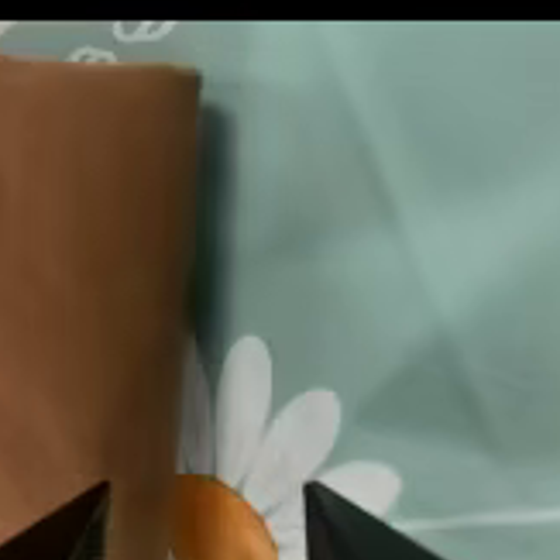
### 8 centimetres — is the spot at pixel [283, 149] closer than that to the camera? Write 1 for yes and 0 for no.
0

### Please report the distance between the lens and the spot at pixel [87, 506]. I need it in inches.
Its depth is about 6.6 inches.

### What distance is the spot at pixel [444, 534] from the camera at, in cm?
Around 17.0 centimetres.

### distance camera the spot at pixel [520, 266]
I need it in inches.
Looks like 5.7 inches.

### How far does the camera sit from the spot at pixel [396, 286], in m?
The depth is 0.160 metres.

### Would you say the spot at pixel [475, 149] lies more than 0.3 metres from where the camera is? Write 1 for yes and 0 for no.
0

